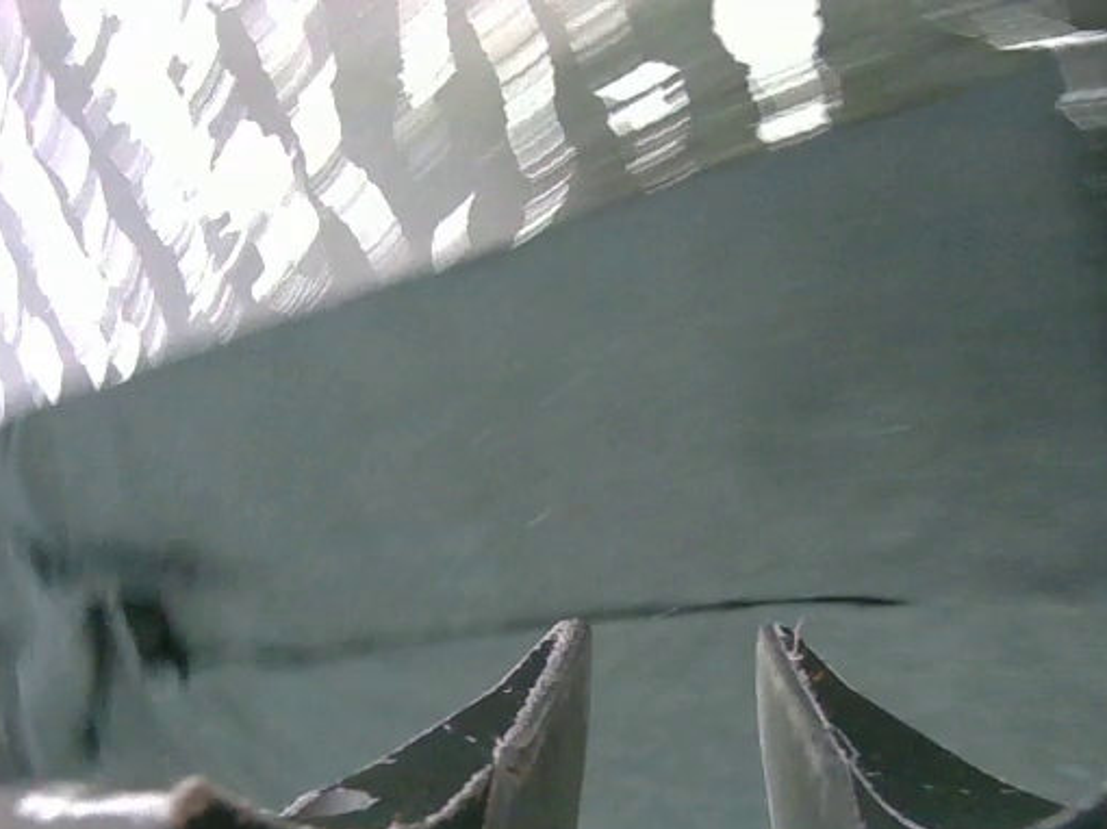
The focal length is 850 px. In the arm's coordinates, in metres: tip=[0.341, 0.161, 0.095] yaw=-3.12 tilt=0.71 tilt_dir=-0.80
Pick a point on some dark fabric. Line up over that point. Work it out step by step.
Dark fabric: pixel (830, 367)
Spot straight below the gripper: (841, 502)
Error right in the picture ≈ -0.005 m
Error up in the picture ≈ 0.034 m
Picture right, in the arm's axes = (cos(yaw), sin(yaw)) = (cos(-3.12), sin(-3.12)) = (-1.000, -0.022)
Picture up, in the arm's axes = (-sin(yaw), cos(yaw)) = (0.022, -1.000)
Move = error right × picture right + error up × picture up = -0.005 × (-1.000, -0.022) + 0.034 × (0.022, -1.000) = (0.006, -0.034) m
Goal = tip + move = (0.341, 0.161) + (0.006, -0.034) = (0.347, 0.127) m
Length of the move = √(0.006² + (-0.034)²) = 0.035 m
Lined up already (within 0.02 m)? 0.035 ≥ 0.02, so no
